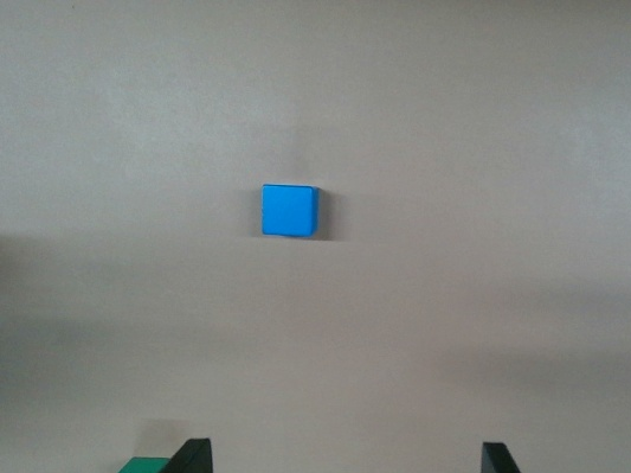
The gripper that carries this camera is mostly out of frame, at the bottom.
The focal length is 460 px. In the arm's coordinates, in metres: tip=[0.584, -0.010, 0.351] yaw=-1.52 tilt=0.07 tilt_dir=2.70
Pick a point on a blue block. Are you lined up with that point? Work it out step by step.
Blue block: pixel (288, 206)
Spot straight below the gripper: (380, 282)
Gap right in the image: about -0.086 m
Gap up in the image: about 0.084 m
Image right, in the arm's axes = (cos(yaw), sin(yaw)) = (cos(-1.52), sin(-1.52)) = (0.051, -0.999)
Image up, in the arm's axes = (-sin(yaw), cos(yaw)) = (0.999, 0.051)
Move = gap right * image right + gap up * image up = -0.086 * (0.051, -0.999) + 0.084 * (0.999, 0.051) = (0.080, 0.090) m
Goal = tip + move = (0.584, -0.010) + (0.080, 0.090) = (0.664, 0.080) m
Distance to move = sqrt(0.080^2 + 0.090^2) = 0.120 m
Lined up (within 0.02 m)? 0.120 >= 0.02, so no
